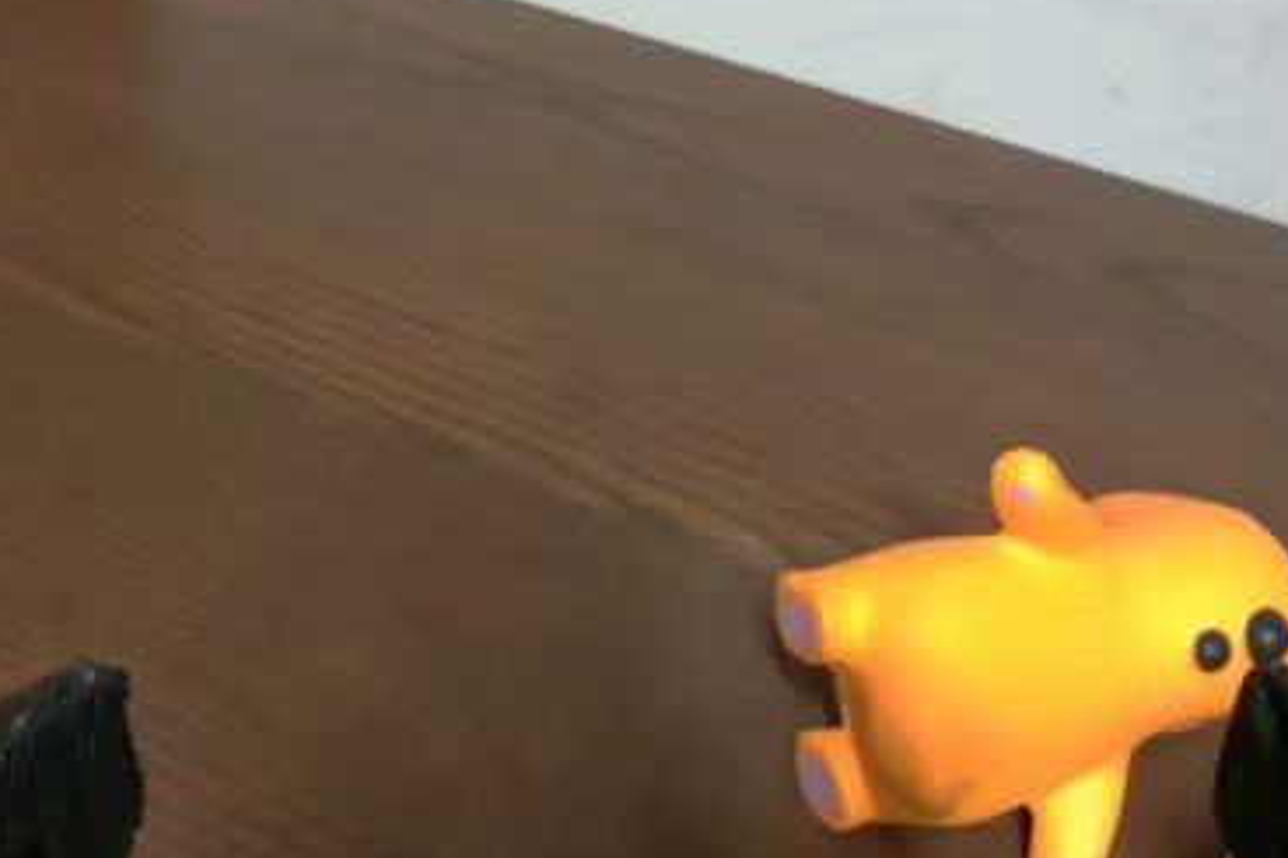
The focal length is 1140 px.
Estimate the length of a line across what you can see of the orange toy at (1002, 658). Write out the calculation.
Physical size ≈ 10.6 cm
Edge pixels: (777, 585), (1200, 722)
Size in pixels = sqrt((1200 - 777)^2 + (722 - 585)^2) = 445 px
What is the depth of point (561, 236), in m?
0.463
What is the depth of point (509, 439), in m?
0.361
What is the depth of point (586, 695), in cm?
29.0
